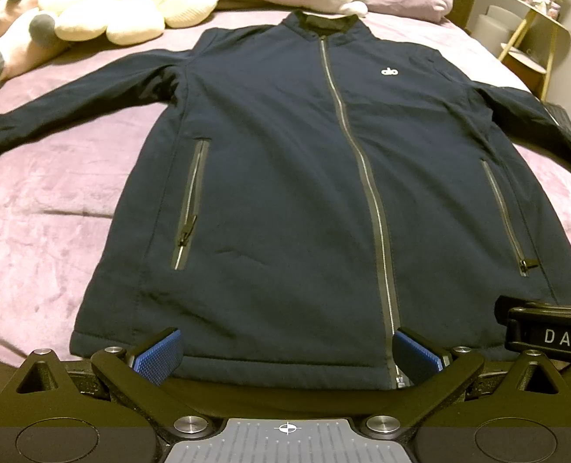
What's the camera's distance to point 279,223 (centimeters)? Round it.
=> Roughly 29cm.
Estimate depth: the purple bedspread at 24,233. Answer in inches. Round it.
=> Maybe 11in.
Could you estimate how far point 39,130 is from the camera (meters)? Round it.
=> Its depth is about 0.38m.
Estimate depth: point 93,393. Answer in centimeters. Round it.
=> Maybe 8cm.
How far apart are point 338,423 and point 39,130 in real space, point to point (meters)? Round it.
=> The distance is about 0.54m.
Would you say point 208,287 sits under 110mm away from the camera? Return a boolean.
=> false
